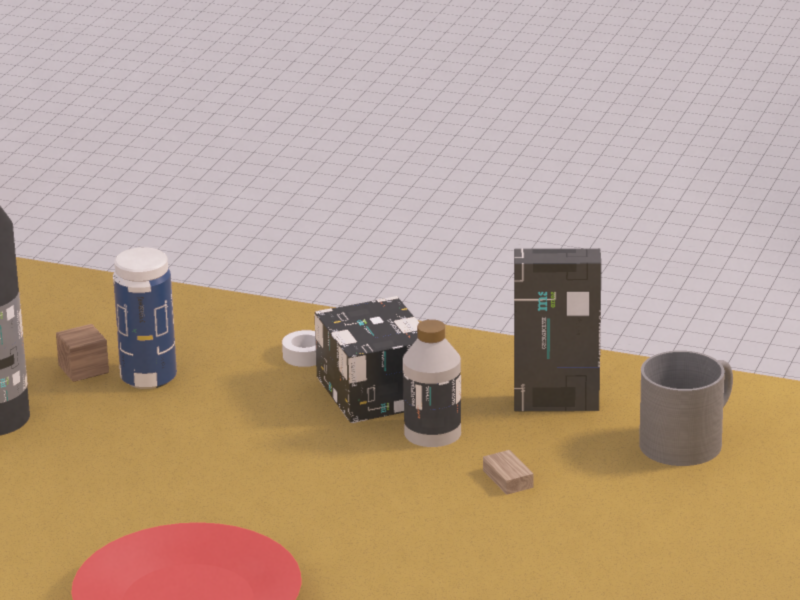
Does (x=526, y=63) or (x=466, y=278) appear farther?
(x=526, y=63)

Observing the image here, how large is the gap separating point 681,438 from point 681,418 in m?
0.02

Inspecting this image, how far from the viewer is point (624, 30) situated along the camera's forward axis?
6124 mm

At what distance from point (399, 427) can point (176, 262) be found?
2076mm

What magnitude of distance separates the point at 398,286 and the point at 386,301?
6.050ft

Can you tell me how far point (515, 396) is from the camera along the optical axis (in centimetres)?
318.5

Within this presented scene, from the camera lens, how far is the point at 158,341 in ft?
10.58

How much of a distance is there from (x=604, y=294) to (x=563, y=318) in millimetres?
1923

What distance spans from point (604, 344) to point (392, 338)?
175.4cm

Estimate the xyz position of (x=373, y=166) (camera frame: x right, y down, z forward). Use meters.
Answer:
(-0.051, -0.255, 5.542)

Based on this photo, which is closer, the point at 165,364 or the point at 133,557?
the point at 133,557

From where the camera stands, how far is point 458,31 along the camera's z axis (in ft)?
20.13

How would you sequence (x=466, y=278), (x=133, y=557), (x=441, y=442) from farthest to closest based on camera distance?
(x=466, y=278) → (x=441, y=442) → (x=133, y=557)

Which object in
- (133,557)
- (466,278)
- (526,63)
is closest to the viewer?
(133,557)

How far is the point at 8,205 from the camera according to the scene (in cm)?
541.8

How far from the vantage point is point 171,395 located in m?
3.24

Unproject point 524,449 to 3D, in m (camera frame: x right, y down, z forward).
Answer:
(0.134, 0.161, 3.121)

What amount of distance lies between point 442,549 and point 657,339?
78.90 inches

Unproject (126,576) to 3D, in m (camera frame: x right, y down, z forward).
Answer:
(-0.273, 0.276, 2.899)

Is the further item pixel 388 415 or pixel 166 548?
pixel 388 415

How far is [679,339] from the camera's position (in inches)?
192.97

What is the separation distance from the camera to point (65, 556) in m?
2.95

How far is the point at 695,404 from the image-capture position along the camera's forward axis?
10.008 feet
